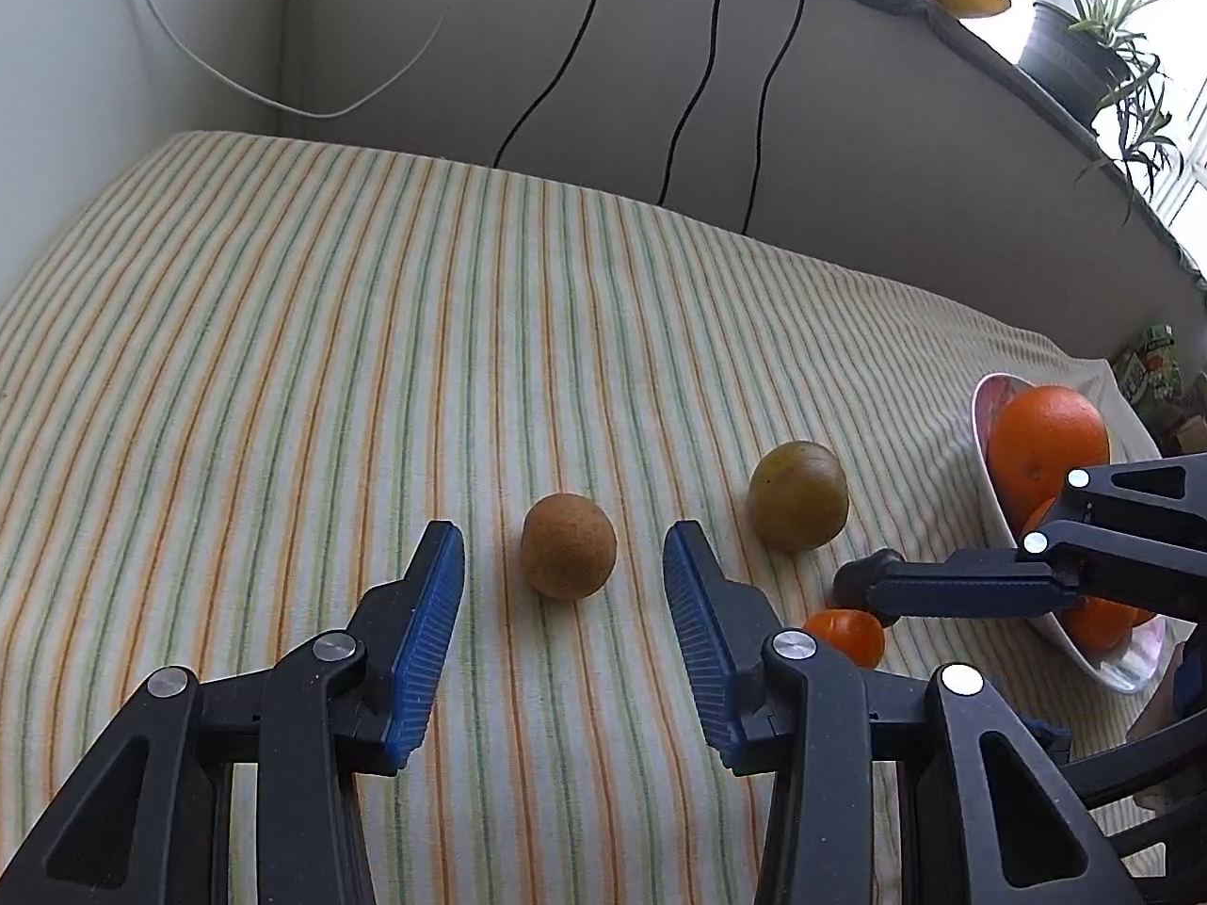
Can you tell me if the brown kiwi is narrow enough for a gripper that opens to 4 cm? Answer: yep
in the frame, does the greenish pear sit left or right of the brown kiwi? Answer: right
